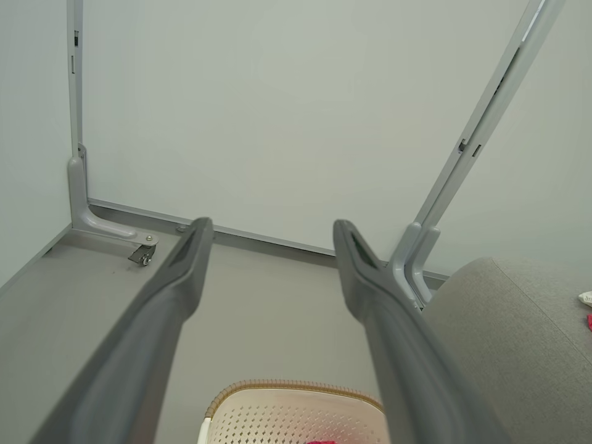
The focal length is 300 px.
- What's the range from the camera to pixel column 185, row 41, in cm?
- 63.4 centimeters
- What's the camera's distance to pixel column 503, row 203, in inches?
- 36.8 inches
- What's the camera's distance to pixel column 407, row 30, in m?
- 0.679 meters
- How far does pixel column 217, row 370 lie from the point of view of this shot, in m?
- 0.602 meters
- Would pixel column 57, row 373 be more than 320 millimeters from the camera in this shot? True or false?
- true
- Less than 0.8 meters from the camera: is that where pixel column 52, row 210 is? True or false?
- true
